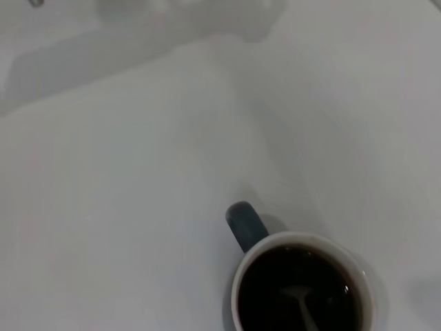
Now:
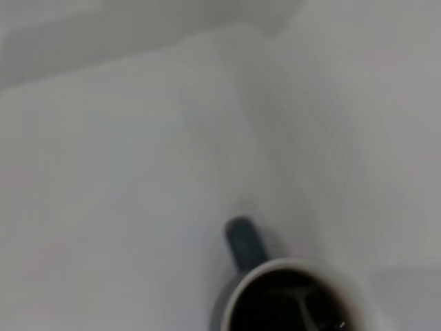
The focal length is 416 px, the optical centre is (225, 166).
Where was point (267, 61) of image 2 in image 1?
[259, 60]
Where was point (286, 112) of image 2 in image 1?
[282, 106]
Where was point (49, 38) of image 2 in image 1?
[55, 58]
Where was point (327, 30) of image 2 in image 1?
[315, 27]
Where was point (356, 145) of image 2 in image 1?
[351, 131]
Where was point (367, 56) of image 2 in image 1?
[355, 48]
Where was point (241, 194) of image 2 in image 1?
[243, 186]
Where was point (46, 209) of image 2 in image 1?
[61, 213]
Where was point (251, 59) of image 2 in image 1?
[245, 60]
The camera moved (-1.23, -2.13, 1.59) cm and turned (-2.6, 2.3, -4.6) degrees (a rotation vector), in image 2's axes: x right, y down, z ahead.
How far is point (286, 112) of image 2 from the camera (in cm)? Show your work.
Same point in image 1: (282, 106)
Lens distortion: small
Without the rotation = (282, 106) rotated by (2.6, -2.3, 4.6) degrees = (271, 91)
Disparity in y = 91 - 112 = -21 px
Pixels from centre = 91 - 166 = -75 px
Depth = (focal length · move down - pixels from centre · move ahead) / disparity = (416 · (-2.13) - (-75) · 1.59) / (-21) = (-886.08 - (-119.25)) / (-21) = -766.83 / (-21) = 36.5 cm
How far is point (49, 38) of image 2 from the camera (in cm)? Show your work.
Same point in image 1: (55, 58)
Lens distortion: small
Without the rotation = (55, 58) rotated by (2.6, -2.3, 4.6) degrees = (43, 21)
Disparity in y = 21 - 38 = -17 px
Pixels from centre = 21 - 166 = -145 px
Depth = (focal length · move down - pixels from centre · move ahead) / disparity = (416 · (-2.13) - (-145) · 1.59) / (-17) = (-886.08 - (-230.55)) / (-17) = -655.53 / (-17) = 38.6 cm
